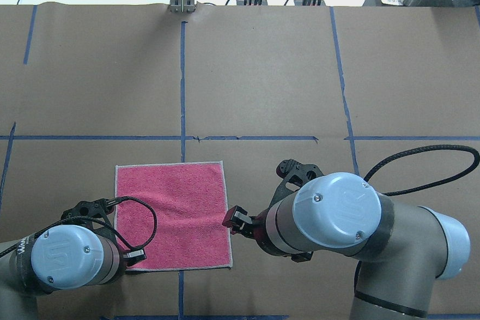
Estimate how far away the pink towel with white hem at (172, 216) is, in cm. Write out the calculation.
Edge pixels: (171, 162), (173, 269)
Actual size ≈ 24.0 cm
Size in the image = sqrt((173 - 171)^2 + (269 - 162)^2) = 107 px
Focal length ≈ 380 px
Distance = focal length * actual size / size in the image = 380 * 24.0 / 107 = 85.2 cm
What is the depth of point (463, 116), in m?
0.928
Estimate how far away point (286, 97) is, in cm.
93.9
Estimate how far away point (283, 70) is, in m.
0.974
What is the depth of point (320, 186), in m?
0.385
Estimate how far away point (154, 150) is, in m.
0.888
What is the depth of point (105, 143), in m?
0.891
